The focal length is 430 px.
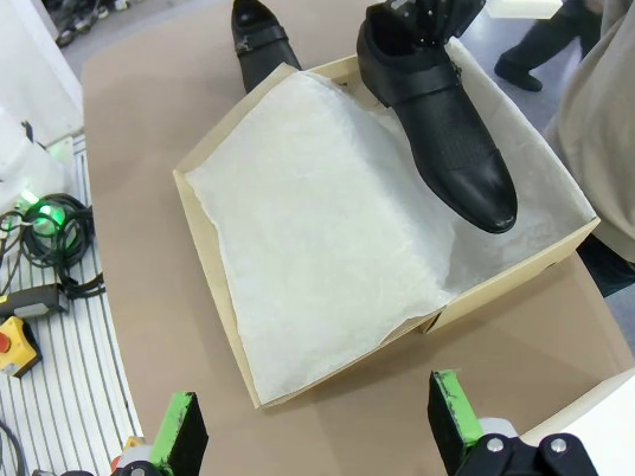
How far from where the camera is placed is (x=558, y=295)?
0.476 m

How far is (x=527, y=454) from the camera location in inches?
3.51

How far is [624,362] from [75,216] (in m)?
0.916

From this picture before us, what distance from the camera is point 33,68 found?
58.66 inches

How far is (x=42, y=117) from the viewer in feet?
5.623

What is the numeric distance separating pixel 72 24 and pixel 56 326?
263.2cm

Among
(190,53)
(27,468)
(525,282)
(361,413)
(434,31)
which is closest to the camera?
(434,31)

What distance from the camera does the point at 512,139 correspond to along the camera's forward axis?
1.580 feet

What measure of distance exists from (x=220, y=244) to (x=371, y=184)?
215 mm

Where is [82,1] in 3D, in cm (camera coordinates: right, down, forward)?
(-168.9, -171.2, 243.0)

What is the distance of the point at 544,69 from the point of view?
76.48 inches

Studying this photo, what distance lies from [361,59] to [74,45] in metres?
2.735

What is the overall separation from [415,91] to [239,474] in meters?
0.436

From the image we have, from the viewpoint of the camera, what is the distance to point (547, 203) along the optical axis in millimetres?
466

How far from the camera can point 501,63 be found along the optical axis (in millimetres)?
1855

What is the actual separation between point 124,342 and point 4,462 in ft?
1.352

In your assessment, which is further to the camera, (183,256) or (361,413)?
(183,256)

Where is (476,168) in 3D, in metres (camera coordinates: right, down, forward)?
(0.148, -0.065, 0.377)

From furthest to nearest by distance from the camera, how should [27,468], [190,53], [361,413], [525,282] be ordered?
1. [190,53]
2. [27,468]
3. [525,282]
4. [361,413]

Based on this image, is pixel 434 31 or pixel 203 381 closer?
pixel 434 31

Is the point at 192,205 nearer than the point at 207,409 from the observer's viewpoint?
No

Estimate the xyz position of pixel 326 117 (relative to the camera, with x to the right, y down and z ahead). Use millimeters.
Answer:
(10, -136, 473)

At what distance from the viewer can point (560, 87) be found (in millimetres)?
1875
